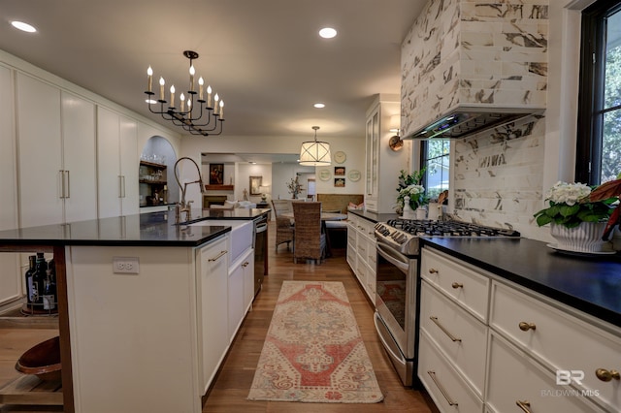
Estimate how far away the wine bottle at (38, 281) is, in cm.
146.7
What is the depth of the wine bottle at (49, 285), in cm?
147.5
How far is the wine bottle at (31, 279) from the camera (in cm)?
146.2
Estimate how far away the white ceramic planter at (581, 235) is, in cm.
120.4
